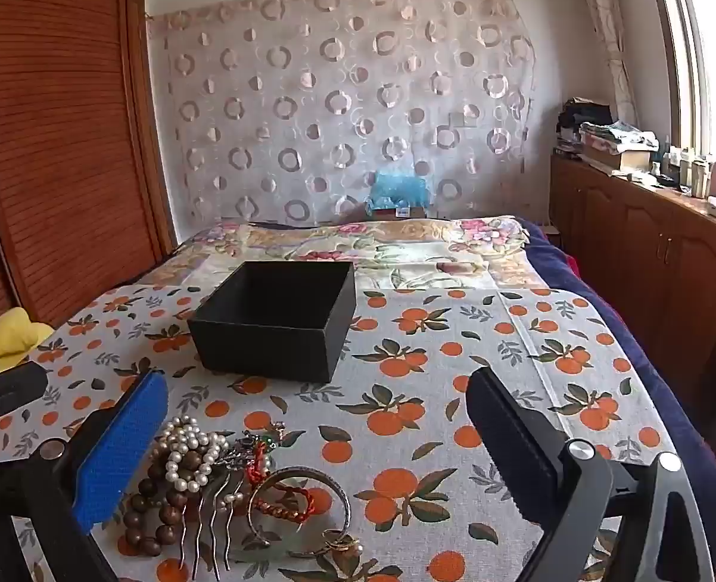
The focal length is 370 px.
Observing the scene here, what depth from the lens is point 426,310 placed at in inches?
15.48

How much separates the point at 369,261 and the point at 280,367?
0.955 metres

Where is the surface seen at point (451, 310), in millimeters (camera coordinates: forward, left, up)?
(391, -102, -21)

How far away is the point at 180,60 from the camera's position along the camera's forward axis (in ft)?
5.823

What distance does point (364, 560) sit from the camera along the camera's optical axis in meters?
0.165

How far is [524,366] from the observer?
11.80 inches

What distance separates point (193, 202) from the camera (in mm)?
2215

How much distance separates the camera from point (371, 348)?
0.343 metres

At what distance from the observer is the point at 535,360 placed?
0.303 metres

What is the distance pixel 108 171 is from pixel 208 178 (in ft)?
3.824

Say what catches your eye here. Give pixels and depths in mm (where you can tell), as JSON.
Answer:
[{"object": "red cord bracelet", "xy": [288, 503]}, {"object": "wooden wardrobe", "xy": [22, 137], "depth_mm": 611}, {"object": "pearl strand", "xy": [189, 450]}, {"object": "metal hair comb", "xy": [213, 530], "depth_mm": 178}, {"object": "yellow plush toy", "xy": [2, 345]}, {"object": "open black box", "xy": [276, 321]}]

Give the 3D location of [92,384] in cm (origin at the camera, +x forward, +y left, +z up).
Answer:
(29.2, 26.6, -10.1)

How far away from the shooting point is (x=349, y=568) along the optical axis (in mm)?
161

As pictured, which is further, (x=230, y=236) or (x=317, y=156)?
(x=317, y=156)

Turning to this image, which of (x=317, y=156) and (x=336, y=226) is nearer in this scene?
(x=336, y=226)

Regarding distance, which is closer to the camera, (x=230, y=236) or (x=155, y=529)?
(x=155, y=529)

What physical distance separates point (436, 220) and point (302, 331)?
130.5 cm

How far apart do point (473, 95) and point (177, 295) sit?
1977 mm
